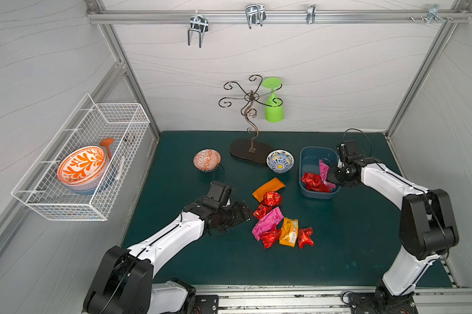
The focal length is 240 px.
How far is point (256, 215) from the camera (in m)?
0.925
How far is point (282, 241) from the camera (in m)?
0.874
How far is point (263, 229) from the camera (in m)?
0.892
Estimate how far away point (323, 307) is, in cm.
76.8
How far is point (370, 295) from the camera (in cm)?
76.8
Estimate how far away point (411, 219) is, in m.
0.497
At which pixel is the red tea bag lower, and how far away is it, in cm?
(270, 237), 86.7 cm
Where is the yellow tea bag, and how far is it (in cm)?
(289, 231), 87.9 cm
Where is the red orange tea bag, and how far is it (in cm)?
(271, 198), 96.8 cm
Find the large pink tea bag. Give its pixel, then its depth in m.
(273, 218), 0.907 m
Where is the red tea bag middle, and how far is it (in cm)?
(261, 209), 94.1 cm
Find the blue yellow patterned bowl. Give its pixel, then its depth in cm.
(280, 161), 112.0 cm
